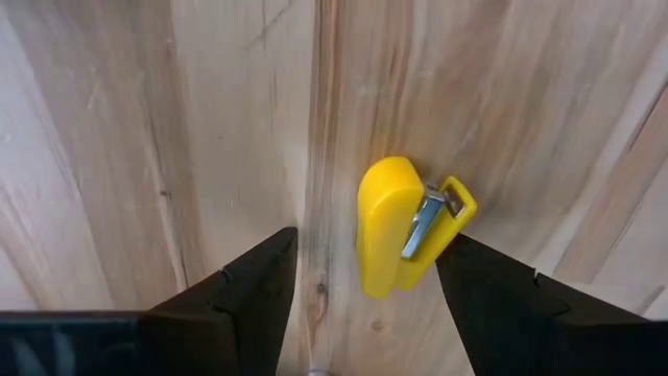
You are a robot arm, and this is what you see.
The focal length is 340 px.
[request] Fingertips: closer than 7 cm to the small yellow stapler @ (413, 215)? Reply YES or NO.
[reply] YES.
